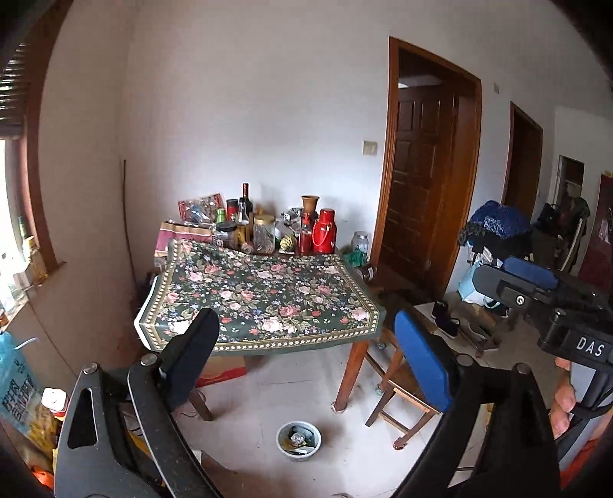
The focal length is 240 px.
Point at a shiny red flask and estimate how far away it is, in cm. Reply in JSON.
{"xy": [325, 232], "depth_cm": 100.0}
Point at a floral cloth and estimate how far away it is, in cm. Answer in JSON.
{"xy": [264, 295], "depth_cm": 74.5}
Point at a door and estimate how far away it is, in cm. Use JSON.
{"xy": [422, 184], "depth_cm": 193.7}
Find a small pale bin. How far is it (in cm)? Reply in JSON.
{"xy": [298, 441], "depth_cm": 75.1}
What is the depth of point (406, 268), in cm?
229.5
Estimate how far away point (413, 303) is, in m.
1.950
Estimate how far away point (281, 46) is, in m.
0.910
